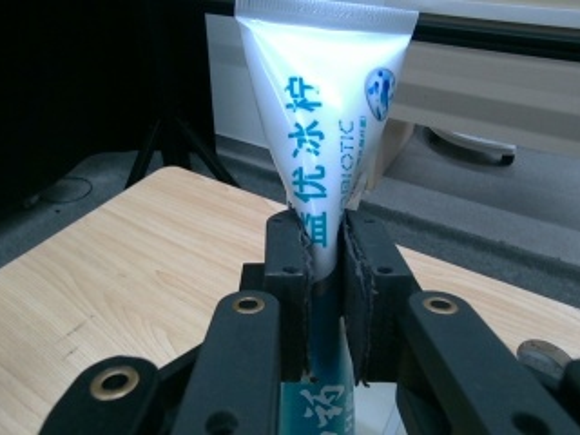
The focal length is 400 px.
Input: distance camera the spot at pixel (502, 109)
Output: around 123.4 cm
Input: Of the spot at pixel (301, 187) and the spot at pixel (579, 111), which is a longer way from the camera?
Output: the spot at pixel (579, 111)
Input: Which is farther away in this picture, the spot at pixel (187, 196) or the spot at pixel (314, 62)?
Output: the spot at pixel (187, 196)
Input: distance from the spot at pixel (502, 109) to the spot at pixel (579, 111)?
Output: around 19.6 cm
